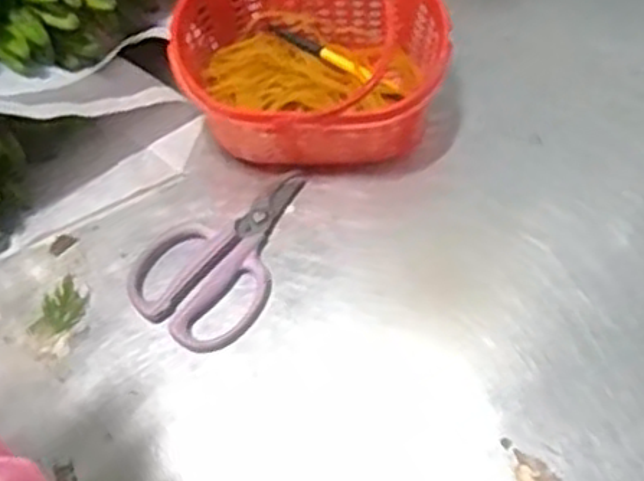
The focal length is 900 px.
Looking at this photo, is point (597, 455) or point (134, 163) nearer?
point (597, 455)

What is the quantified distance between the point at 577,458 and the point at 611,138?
25.4cm

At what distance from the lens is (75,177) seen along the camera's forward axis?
0.729 meters

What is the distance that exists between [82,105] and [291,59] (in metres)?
0.164

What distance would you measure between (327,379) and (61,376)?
7.58 inches

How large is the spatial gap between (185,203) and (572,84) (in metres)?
0.320

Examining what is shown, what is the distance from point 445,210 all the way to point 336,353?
0.140m

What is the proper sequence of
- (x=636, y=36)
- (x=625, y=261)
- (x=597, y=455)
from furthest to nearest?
1. (x=636, y=36)
2. (x=625, y=261)
3. (x=597, y=455)

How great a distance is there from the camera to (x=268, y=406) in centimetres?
64.8

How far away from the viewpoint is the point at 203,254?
0.685m

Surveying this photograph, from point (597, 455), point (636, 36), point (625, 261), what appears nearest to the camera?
point (597, 455)

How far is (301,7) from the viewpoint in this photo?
736 millimetres

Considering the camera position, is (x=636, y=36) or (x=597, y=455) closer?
(x=597, y=455)

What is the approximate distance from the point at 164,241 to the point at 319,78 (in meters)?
0.174

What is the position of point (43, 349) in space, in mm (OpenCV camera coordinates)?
(-203, 81, 672)

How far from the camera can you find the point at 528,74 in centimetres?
73.3

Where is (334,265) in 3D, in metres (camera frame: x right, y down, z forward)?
(0.010, 0.020, 0.688)

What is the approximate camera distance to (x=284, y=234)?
2.290 ft

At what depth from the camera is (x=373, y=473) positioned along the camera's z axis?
0.626 meters

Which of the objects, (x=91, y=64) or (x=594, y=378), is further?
(x=91, y=64)

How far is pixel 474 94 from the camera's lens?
73.1 cm

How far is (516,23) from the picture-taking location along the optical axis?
762mm

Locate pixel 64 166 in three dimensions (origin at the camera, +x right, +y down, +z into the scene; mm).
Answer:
(-202, -56, 737)
